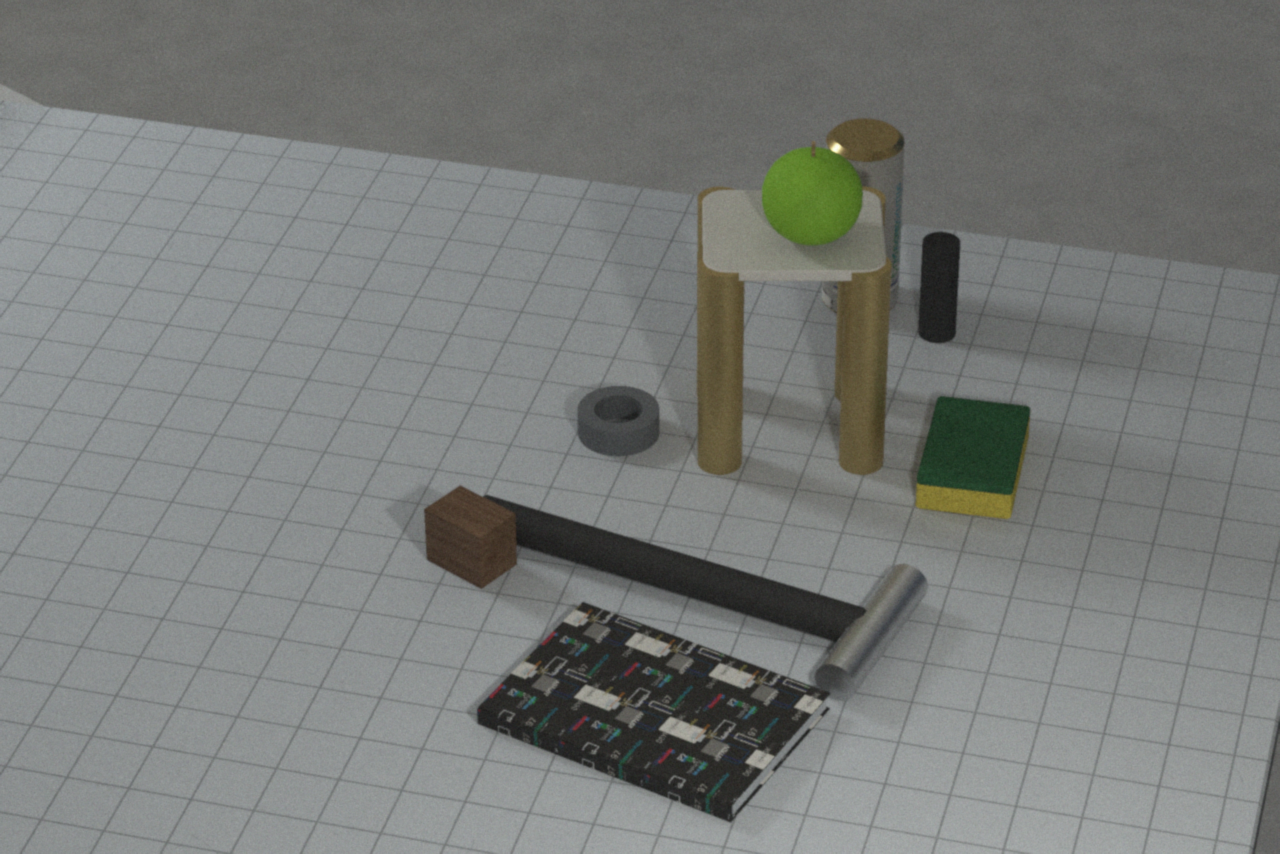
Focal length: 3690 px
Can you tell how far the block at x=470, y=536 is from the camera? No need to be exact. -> 2.3 m
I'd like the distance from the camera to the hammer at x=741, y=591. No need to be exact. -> 2.3 m
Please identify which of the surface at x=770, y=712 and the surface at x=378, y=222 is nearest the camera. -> The surface at x=770, y=712
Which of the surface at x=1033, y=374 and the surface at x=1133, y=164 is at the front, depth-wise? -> The surface at x=1033, y=374
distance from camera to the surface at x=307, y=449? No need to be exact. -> 2.4 m
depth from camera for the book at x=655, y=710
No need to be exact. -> 2.2 m
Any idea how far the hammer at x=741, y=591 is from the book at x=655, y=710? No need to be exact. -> 0.1 m
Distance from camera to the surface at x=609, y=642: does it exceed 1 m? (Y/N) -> Y
